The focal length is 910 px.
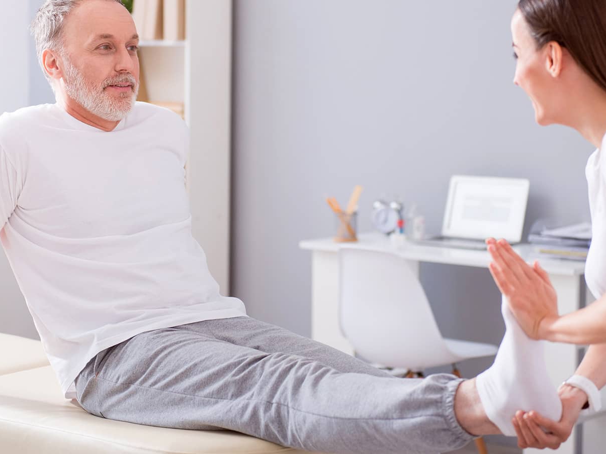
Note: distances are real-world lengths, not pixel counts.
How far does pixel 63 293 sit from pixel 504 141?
187 cm

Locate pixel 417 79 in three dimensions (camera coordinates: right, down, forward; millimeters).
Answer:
(426, -551, 3378)

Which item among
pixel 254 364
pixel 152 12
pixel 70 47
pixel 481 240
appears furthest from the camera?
pixel 152 12

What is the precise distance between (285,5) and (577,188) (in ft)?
4.70

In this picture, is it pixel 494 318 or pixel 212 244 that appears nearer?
pixel 494 318

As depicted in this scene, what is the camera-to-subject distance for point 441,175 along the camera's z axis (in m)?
3.33

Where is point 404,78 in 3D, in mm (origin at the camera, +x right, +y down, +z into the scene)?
(381, -562, 3409)

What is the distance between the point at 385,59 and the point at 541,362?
2321 millimetres

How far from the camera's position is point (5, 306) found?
12.5ft

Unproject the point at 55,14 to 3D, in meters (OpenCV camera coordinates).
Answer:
(-0.53, -0.46, 1.96)

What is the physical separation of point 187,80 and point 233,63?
0.98 feet

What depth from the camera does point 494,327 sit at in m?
3.23

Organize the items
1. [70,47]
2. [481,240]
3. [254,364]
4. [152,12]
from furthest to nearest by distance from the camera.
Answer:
[152,12]
[481,240]
[70,47]
[254,364]

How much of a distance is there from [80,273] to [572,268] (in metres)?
1.44

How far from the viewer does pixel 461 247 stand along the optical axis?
2996mm

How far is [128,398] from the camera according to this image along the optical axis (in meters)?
1.71

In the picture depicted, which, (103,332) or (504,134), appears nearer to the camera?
(103,332)

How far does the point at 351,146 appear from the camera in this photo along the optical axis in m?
3.57

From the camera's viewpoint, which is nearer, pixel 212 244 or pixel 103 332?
pixel 103 332

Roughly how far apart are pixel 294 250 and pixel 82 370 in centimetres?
203

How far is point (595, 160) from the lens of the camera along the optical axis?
50.3 inches

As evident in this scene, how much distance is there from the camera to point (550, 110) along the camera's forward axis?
131 centimetres

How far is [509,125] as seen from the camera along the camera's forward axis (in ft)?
10.4
